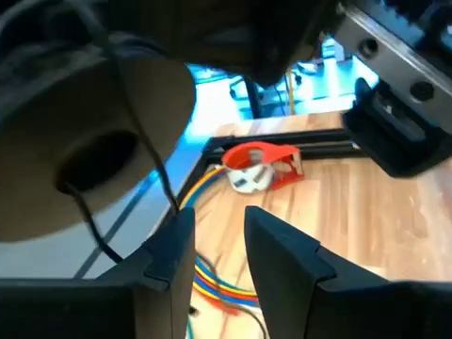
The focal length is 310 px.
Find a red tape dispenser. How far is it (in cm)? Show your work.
Location: (262, 164)
Endpoints: (227, 171), (300, 159)
Span in pixels = sqrt((300 - 227)**2 + (171 - 159)**2) = 74 px
Physical span ~ 12.4 cm
Depth = focal length * physical span / span in pixels = 310 * 12.4 / 74 = 51.9 cm
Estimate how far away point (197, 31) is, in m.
0.095
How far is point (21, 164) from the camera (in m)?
0.061
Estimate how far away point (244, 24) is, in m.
0.104
